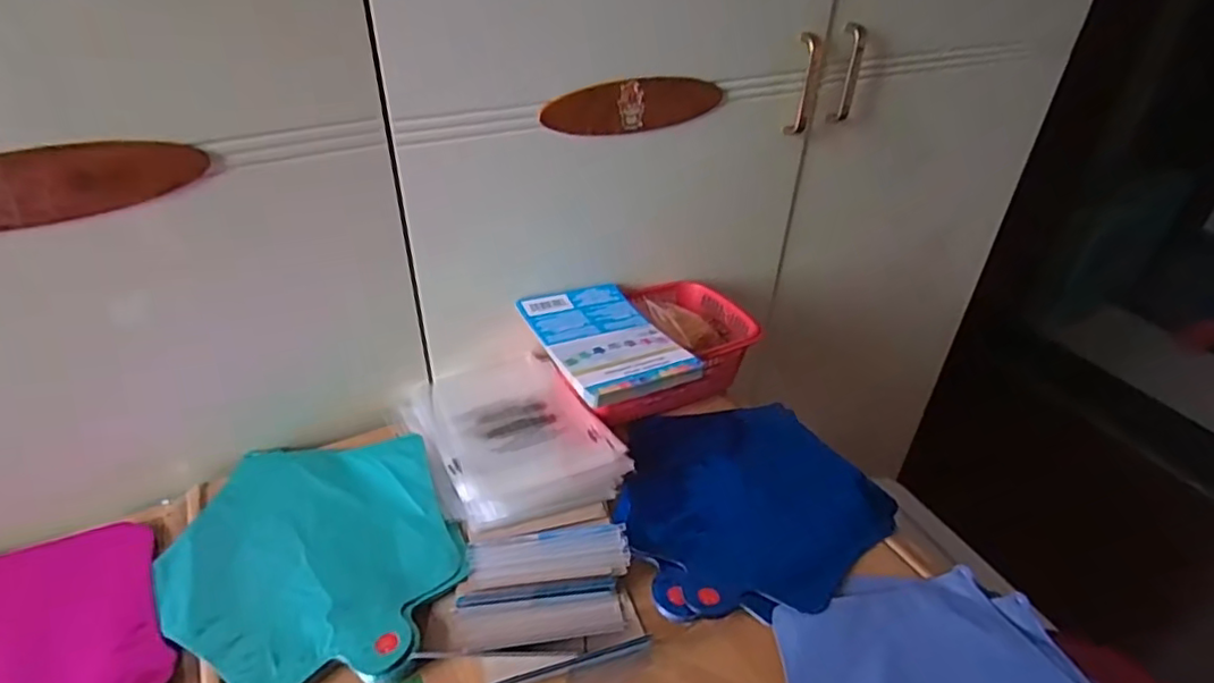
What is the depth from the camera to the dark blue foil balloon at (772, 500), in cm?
56.6
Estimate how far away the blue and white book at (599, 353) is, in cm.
62.9
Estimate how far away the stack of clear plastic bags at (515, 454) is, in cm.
63.6
